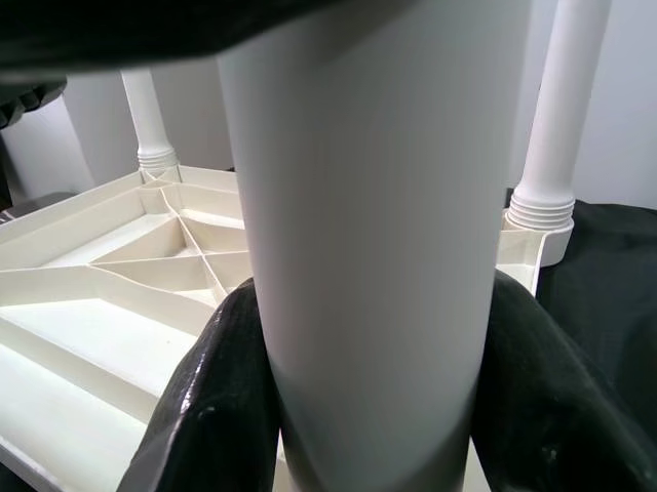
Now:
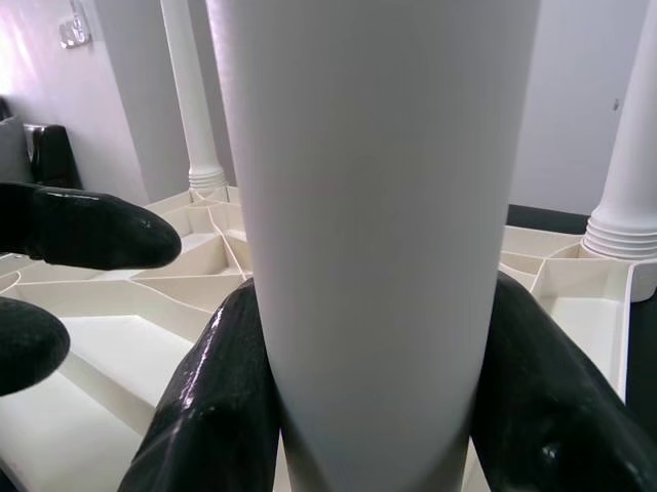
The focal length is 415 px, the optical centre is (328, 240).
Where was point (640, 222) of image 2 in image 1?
[551, 198]
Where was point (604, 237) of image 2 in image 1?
[523, 211]
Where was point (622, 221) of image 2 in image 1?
[538, 198]
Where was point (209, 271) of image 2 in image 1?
[168, 252]
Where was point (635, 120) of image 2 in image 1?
[548, 109]
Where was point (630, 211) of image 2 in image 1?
[544, 188]
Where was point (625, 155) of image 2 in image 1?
[540, 139]
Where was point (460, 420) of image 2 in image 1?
on the gripper
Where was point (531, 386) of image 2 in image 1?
on the gripper
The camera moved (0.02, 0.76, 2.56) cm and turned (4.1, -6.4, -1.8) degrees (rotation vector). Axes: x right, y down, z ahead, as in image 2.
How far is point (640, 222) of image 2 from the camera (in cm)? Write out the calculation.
Match in image 1: (551, 198)
Lens distortion: small
Without the rotation = (551, 198) rotated by (-4.1, 6.4, 1.8) degrees = (615, 234)
Shift in x = 615 - 640 = -25 px
Pixels from centre = 615 - 328 = 287 px
Depth = (focal length × move right - pixels from centre × move ahead) / shift = (415 × 0.02 - 287 × 2.56) / (-25) = (8.3 - 734.72) / (-25) = -726.42 / (-25) = 29.1 cm
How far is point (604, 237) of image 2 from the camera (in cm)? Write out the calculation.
Match in image 1: (523, 211)
Lens distortion: small
Without the rotation = (523, 211) rotated by (-4.1, 6.4, 1.8) degrees = (583, 247)
Shift in x = 583 - 604 = -21 px
Pixels from centre = 583 - 328 = 255 px
Depth = (focal length × move right - pixels from centre × move ahead) / shift = (415 × 0.02 - 255 × 2.56) / (-21) = (8.3 - 652.8) / (-21) = -644.5 / (-21) = 30.7 cm
